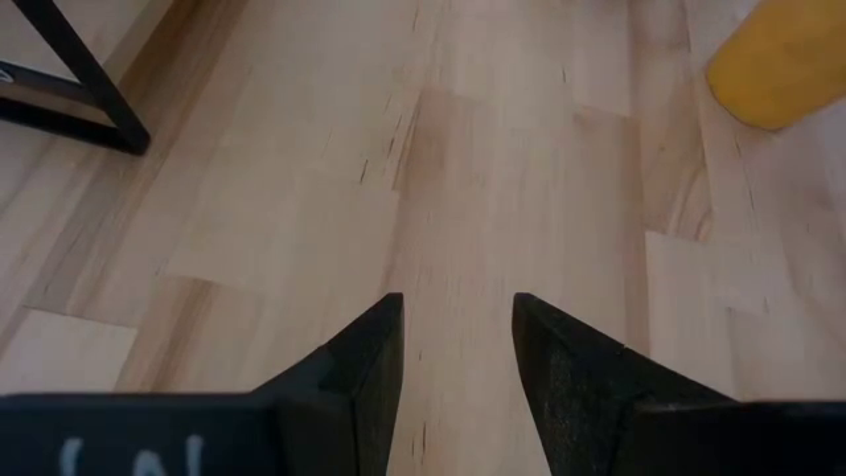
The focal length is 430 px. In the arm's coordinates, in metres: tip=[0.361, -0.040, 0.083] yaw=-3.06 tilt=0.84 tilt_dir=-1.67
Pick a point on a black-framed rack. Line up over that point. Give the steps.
Black-framed rack: at (124, 136)
Where the gripper would land: (411, 377)
Gap right in the image ≈ -0.134 m
Gap up in the image ≈ 0.094 m
Image right, in the arm's axes = (cos(yaw), sin(yaw)) = (cos(-3.06), sin(-3.06)) = (-0.997, -0.082)
Image up, in the arm's axes = (-sin(yaw), cos(yaw)) = (0.082, -0.997)
Move = gap right × image right + gap up × image up = -0.134 × (-0.997, -0.082) + 0.094 × (0.082, -0.997) = (0.141, -0.083) m
Goal = tip + move = (0.361, -0.040) + (0.141, -0.083) = (0.502, -0.123) m
Distance to move = √(0.141² + (-0.083)²) = 0.164 m
Lined up before the move (within 0.02 m)? 0.164 ≥ 0.02, so no
